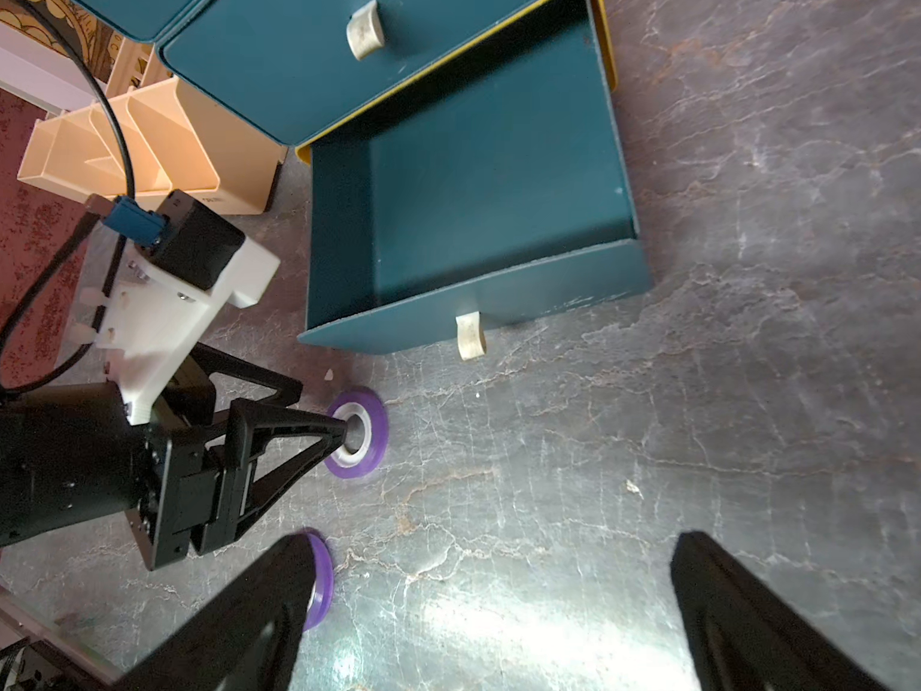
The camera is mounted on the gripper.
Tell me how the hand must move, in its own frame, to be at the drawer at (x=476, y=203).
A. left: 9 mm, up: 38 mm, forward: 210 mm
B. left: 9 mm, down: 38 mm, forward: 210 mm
A
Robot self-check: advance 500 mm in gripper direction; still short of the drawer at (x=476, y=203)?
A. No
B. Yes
A
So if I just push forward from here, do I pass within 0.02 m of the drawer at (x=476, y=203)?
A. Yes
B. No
B
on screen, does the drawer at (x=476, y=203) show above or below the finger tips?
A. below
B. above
B
